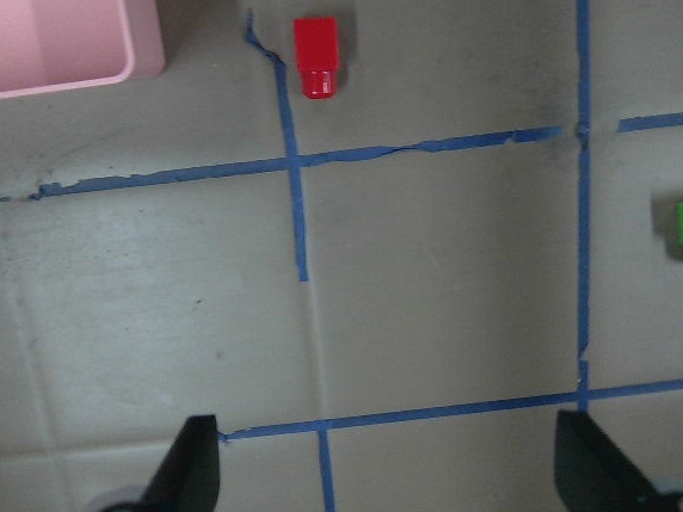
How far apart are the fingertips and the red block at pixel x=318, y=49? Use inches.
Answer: The fingertips are 12.3 inches from the red block at pixel x=318, y=49.
